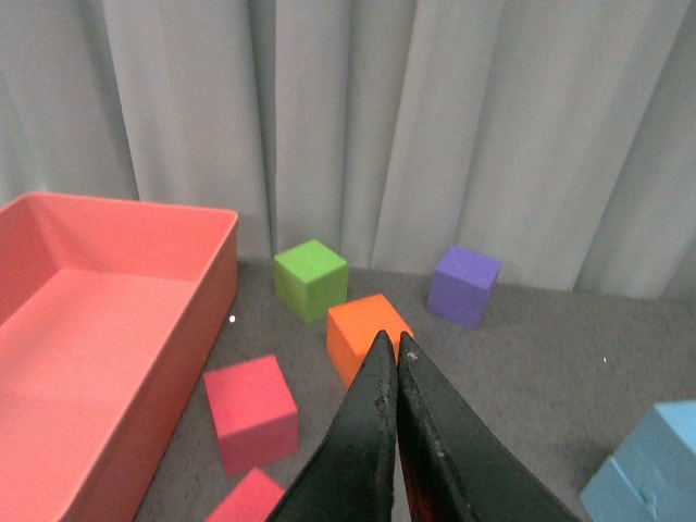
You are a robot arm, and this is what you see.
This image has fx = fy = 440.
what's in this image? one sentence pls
A black gripper reaches over a grey surface with several colored blocks, a reddish open bin on the left and a grey curtain behind.
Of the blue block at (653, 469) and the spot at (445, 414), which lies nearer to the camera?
The spot at (445, 414)
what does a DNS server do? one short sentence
It translates domain names into IP addresses.
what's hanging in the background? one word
Curtain
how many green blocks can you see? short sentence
There is one green block.
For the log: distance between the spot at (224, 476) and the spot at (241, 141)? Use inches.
About 14 inches
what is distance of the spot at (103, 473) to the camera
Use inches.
About 10 inches
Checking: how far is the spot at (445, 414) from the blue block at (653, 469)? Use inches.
About 11 inches
